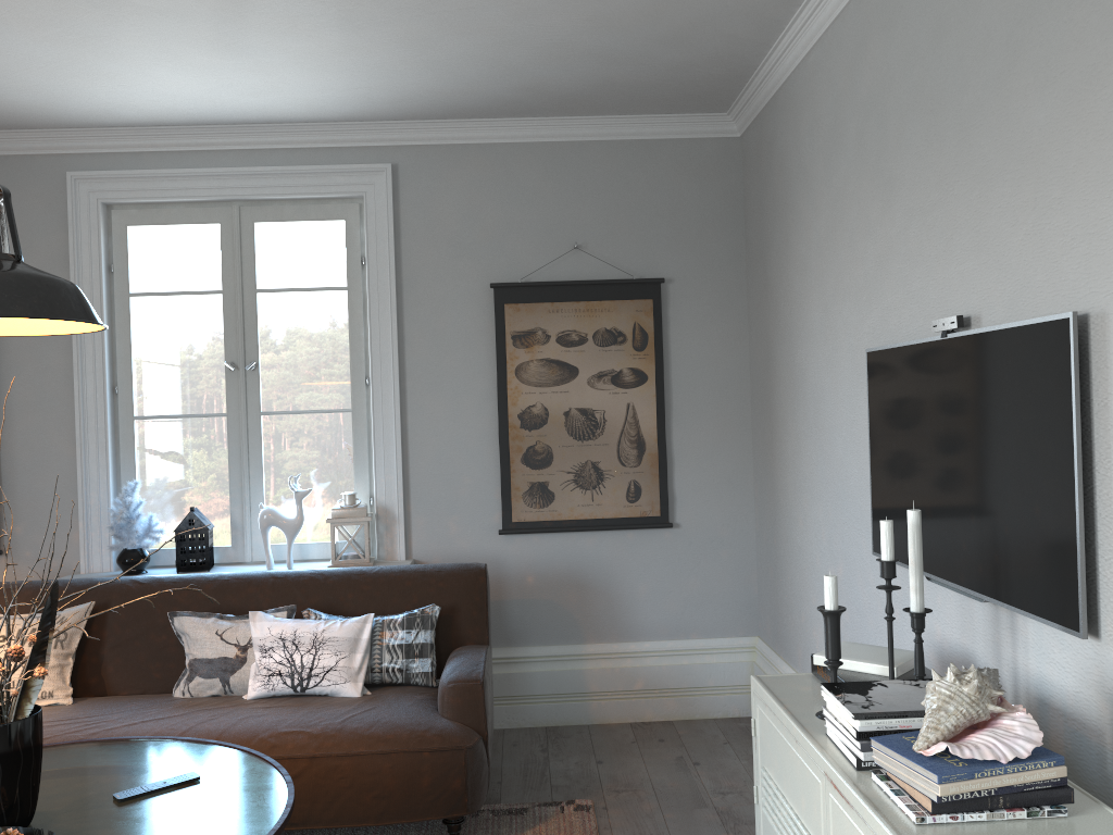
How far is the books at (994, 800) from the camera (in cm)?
160.4
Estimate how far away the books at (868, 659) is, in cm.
225.7
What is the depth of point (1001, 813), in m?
1.603
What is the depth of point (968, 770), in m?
1.594
